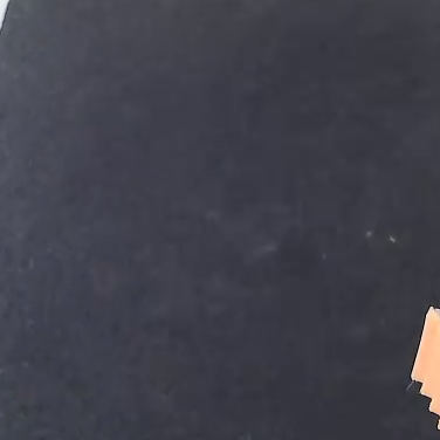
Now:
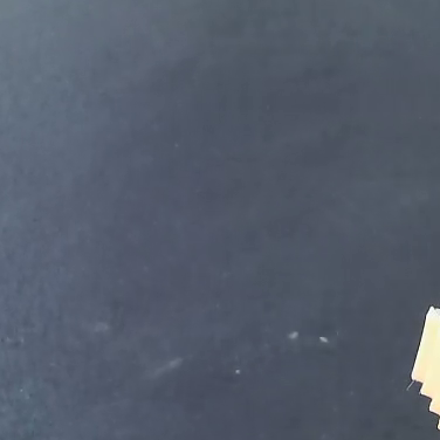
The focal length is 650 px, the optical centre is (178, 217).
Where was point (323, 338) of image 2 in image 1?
[391, 238]
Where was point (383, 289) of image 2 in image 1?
out of view
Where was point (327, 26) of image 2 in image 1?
[401, 3]
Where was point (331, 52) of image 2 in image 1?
[404, 23]
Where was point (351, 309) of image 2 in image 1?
[414, 219]
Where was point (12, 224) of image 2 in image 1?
[133, 128]
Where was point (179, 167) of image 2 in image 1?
[279, 97]
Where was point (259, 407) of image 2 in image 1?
[338, 288]
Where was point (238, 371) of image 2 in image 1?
[322, 258]
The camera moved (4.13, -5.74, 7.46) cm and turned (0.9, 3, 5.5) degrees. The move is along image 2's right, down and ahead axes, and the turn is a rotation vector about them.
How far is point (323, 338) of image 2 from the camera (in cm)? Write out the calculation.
Match in image 1: (391, 238)
Lens distortion: too large to triangulate
Depth by eye: about 34.1 cm
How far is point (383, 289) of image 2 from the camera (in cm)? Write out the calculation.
Match in image 1: out of view, so can't triangulate
Depth by eye: about 35.2 cm
